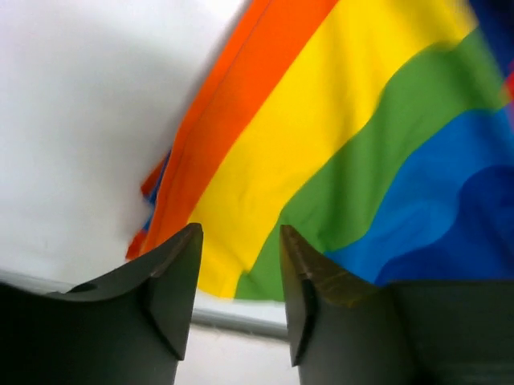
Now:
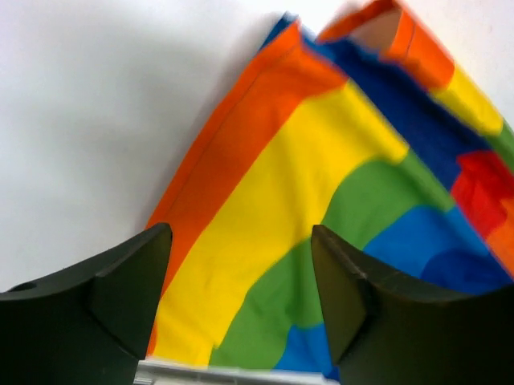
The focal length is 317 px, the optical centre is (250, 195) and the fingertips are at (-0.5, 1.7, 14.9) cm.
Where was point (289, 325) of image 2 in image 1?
[322, 249]
